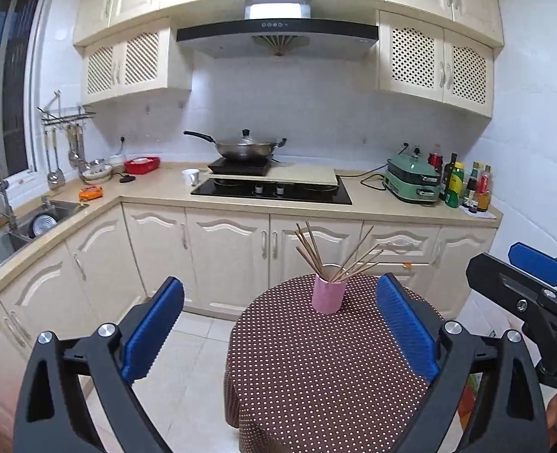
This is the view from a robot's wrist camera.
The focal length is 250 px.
Out of the pink cup at column 329, row 294 and the wok at column 244, row 148, the one further from the camera is the wok.
Subtracting the depth of the brown dotted cloth at column 319, row 383 from that of the point at column 308, row 109 gives 0.924 m.
For the point at column 383, row 175 versus the hob at column 274, row 191, the deeper object is the point at column 383, row 175.
The green appliance at column 412, row 179 lies at roughly 1.039 m from the camera.
